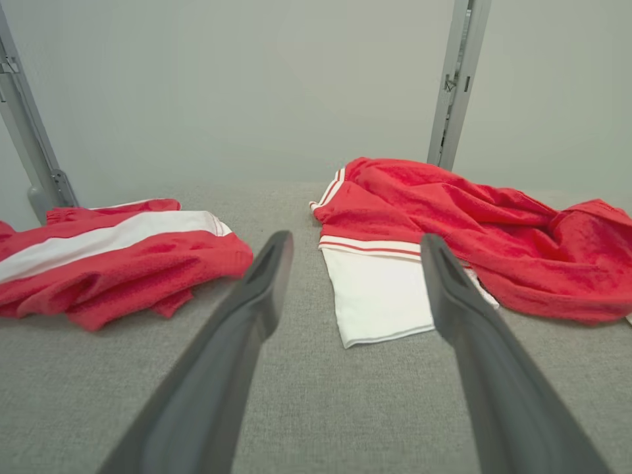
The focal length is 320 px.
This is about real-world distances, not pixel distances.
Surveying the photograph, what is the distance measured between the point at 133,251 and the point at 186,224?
0.198 feet

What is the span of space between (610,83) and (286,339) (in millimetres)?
952

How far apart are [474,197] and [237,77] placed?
23.70 inches

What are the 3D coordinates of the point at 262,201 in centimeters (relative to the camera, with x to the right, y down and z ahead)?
(-7.1, -4.9, 44.1)

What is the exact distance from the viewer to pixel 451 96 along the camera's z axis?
0.73m

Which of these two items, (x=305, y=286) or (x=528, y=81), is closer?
(x=305, y=286)

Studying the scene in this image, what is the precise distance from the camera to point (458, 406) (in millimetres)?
206

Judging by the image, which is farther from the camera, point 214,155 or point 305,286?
point 214,155

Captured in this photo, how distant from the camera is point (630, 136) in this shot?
2.407 ft

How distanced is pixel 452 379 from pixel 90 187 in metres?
1.00

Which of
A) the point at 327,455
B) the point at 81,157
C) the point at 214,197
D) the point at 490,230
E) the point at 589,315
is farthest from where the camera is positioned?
the point at 81,157

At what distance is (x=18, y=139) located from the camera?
28.19 inches

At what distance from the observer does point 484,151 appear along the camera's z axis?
0.79 m

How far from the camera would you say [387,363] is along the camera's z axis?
232 millimetres

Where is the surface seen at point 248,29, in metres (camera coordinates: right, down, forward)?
(-0.144, -0.444, 0.683)

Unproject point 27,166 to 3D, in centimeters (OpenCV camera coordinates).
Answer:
(-63.7, -15.7, 73.9)

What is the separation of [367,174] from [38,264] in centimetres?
34.1

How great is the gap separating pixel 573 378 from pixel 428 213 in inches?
7.48

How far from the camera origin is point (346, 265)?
30.9cm

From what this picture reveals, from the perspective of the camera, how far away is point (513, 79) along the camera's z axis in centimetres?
69.7

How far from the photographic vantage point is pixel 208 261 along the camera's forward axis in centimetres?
26.9

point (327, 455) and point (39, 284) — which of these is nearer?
point (327, 455)

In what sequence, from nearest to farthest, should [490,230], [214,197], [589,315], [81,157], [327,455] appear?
[327,455], [589,315], [490,230], [214,197], [81,157]
